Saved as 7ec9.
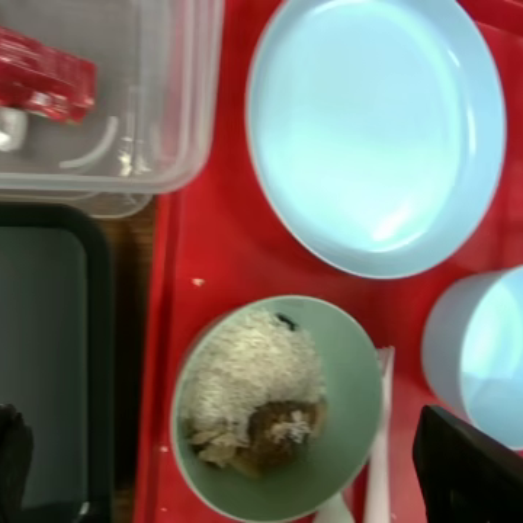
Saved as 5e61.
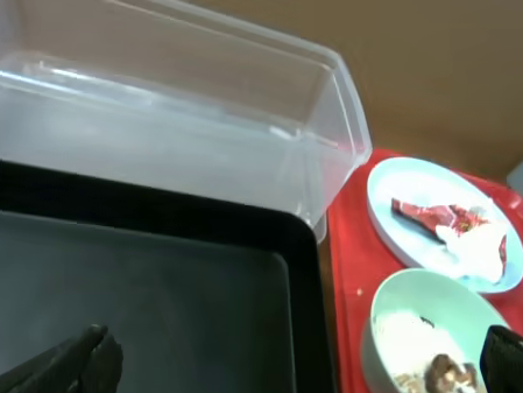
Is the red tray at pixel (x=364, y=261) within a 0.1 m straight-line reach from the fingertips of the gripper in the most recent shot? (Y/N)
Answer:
N.
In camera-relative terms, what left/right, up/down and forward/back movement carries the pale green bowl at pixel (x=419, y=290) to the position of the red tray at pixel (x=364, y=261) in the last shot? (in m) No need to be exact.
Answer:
0.04 left, 0.02 up and 0.04 forward
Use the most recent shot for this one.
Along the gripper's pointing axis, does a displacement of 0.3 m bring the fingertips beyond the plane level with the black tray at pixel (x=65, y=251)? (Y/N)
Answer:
Y.
